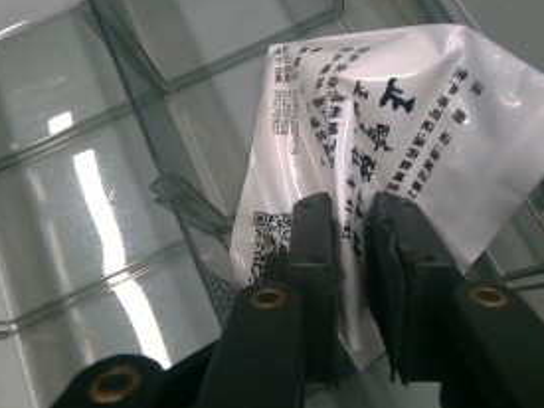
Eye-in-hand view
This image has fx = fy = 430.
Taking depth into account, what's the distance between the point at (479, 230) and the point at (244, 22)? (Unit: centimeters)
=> Around 9.9 centimeters
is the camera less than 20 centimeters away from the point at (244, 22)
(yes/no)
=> Yes
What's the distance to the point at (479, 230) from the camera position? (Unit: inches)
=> Around 3.4 inches
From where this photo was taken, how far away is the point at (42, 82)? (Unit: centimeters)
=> Around 14.6 centimeters
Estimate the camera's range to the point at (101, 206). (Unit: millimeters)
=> Around 131 millimeters
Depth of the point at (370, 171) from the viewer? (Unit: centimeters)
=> Around 8.8 centimeters
